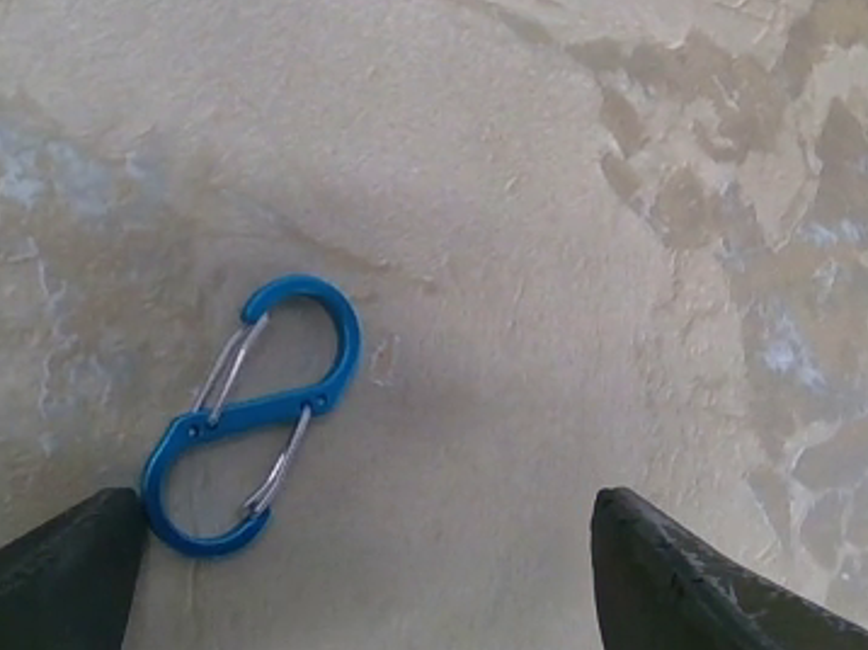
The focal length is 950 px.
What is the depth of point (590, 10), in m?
0.201
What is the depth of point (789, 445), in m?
0.221
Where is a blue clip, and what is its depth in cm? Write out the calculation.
Location: (204, 423)
Edges: (173, 547), (333, 287)
Apparent size = sqrt((333 - 173)^2 + (547 - 287)^2) = 305 px
Physical size: about 5.2 cm
Depth = focal length * physical size / apparent size = 950 * 5.2 / 305 = 16.2 cm
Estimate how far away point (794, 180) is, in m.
0.226
